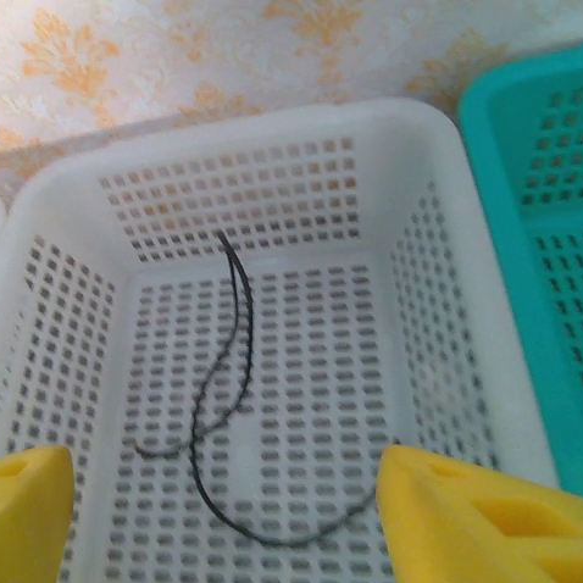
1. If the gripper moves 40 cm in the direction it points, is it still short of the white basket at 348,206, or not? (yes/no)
no
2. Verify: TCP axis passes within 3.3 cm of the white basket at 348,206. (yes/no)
no
